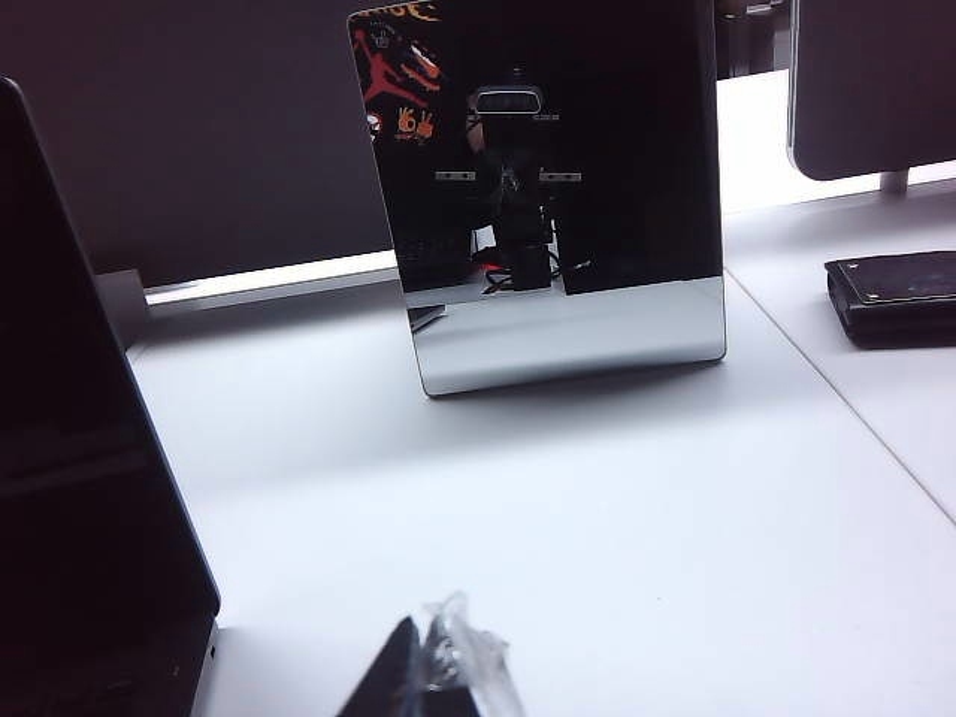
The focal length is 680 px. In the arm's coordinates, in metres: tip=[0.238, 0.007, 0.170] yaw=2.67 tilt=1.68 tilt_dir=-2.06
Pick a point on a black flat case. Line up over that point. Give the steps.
Black flat case: at (896, 292)
Going straight down, the gripper lands: below the picture
Gap right in the picture ≈ 0.242 m
Gap up in the picture ≈ 0.338 m
Picture right, in the arm's axes = (cos(yaw), sin(yaw)) = (cos(2.67), sin(2.67)) = (-0.891, 0.454)
Picture up, in the arm's axes = (-sin(yaw), cos(yaw)) = (-0.454, -0.891)
Move = gap right · picture right + gap up · picture up = 0.242 · (-0.891, 0.454) + 0.338 · (-0.454, -0.891) = (-0.369, -0.191) m
New position = tip + move = (0.238, 0.007) + (-0.369, -0.191) = (-0.131, -0.184) m
Distance to move = √((-0.369)² + (-0.191)²) = 0.416 m
Lined up already (within 0.02 m)? 0.416 ≥ 0.02, so no
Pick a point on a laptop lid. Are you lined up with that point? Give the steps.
Laptop lid: at (75, 450)
Going straight down, the gripper lands: below the picture
Gap right in the picture ≈ -0.147 m
Gap up in the picture ≈ 0.129 m
Picture right, in the arm's axes = (cos(yaw), sin(yaw)) = (cos(2.67), sin(2.67)) = (-0.891, 0.454)
Picture up, in the arm's axes = (-sin(yaw), cos(yaw)) = (-0.454, -0.891)
Move = gap right · picture right + gap up · picture up = -0.147 · (-0.891, 0.454) + 0.129 · (-0.454, -0.891) = (0.072, -0.182) m
New position = tip + move = (0.238, 0.007) + (0.072, -0.182) = (0.310, -0.175) m
Distance to move = √(0.072² + (-0.182)²) = 0.196 m
Lined up (within 0.02 m)? 0.196 ≥ 0.02, so no
